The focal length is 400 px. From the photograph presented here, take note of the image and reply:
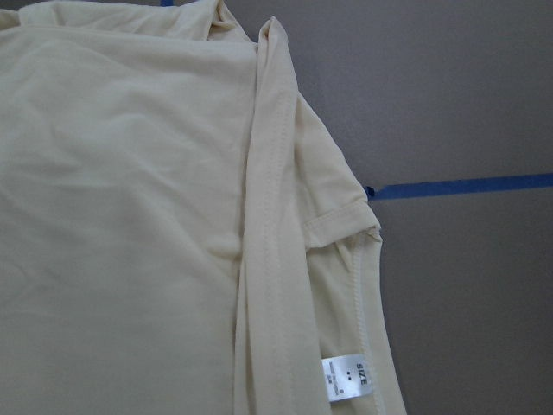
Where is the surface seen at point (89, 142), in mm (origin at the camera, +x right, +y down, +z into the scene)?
(-120, -41, 256)

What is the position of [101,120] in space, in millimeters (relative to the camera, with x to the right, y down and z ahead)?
(-117, -57, 265)

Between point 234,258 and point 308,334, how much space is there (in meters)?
0.059

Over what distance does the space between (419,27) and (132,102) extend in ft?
0.757

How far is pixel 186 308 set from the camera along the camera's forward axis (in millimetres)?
222

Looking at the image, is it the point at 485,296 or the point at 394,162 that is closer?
the point at 485,296

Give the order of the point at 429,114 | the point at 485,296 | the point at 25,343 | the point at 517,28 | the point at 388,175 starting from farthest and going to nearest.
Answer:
the point at 517,28 > the point at 429,114 > the point at 388,175 > the point at 485,296 > the point at 25,343

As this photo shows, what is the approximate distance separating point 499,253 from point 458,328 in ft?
0.188

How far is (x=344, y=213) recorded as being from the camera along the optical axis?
23.8 centimetres

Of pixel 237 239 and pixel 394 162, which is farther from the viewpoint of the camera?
pixel 394 162

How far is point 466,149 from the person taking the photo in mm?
279

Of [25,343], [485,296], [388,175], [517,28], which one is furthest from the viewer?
[517,28]

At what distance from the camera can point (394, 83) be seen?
0.298m

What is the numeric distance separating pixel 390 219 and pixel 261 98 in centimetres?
12.0

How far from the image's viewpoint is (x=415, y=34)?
319mm

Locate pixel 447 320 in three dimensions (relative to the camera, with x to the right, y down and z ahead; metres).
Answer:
(0.099, 0.066, 0.232)

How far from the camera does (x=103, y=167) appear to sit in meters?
0.246

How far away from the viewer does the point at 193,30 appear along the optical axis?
0.300 metres

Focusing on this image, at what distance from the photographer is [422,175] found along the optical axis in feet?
0.881

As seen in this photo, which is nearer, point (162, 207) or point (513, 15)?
point (162, 207)

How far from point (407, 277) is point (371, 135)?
0.101 m

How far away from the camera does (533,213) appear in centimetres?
26.3

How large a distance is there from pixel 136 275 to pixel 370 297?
13.3 cm
